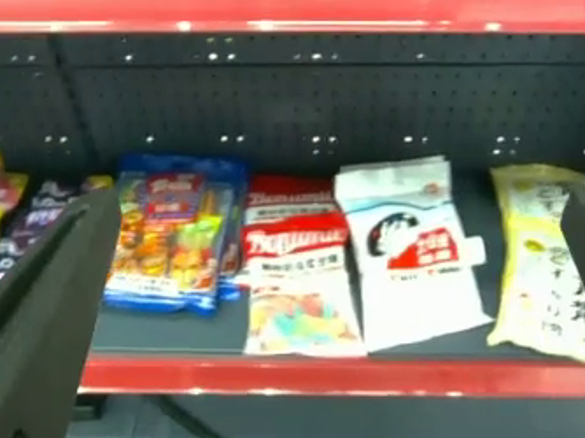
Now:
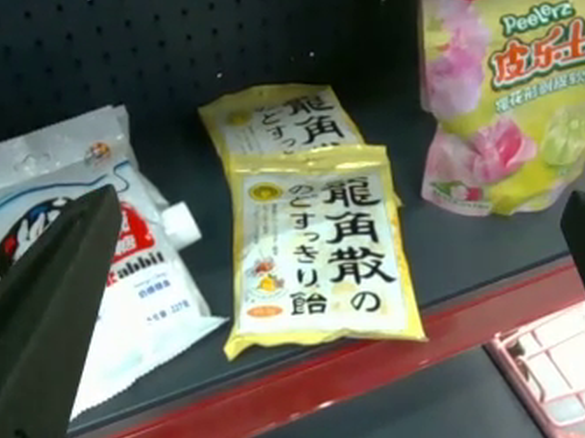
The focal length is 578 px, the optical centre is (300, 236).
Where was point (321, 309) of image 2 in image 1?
[558, 333]
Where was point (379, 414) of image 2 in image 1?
[541, 432]
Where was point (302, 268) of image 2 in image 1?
[551, 304]
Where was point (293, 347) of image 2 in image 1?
[533, 351]
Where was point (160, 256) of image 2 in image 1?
[461, 268]
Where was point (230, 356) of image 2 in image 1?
[490, 343]
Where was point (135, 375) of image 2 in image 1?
[433, 334]
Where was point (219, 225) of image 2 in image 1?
[495, 257]
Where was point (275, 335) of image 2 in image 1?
[524, 340]
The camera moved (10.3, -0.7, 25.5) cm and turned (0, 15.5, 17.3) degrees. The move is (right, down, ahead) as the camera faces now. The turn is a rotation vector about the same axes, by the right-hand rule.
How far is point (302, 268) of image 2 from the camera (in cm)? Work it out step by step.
Match in image 1: (551, 304)
Lens distortion: small
Without the rotation = (551, 304) rotated by (0, -15.5, -17.3) degrees = (391, 249)
Disparity in x = 391 - 302 = 89 px
Pixels from centre = 391 - 300 = 91 px
Depth = (focal length × move right - pixels from centre × move ahead) / disparity = (578 × 10.3 - 91 × 25.5) / 89 = (5953.4 - 2320.5) / 89 = 3632.9 / 89 = 40.8 cm
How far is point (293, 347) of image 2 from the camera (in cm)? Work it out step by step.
Match in image 1: (533, 351)
Lens distortion: small
Without the rotation = (533, 351) rotated by (0, -15.5, -17.3) degrees = (389, 296)
Disparity in x = 389 - 293 = 96 px
Pixels from centre = 389 - 300 = 89 px
Depth = (focal length × move right - pixels from centre × move ahead) / disparity = (578 × 10.3 - 89 × 25.5) / 96 = (5953.4 - 2269.5) / 96 = 3683.9 / 96 = 38.4 cm
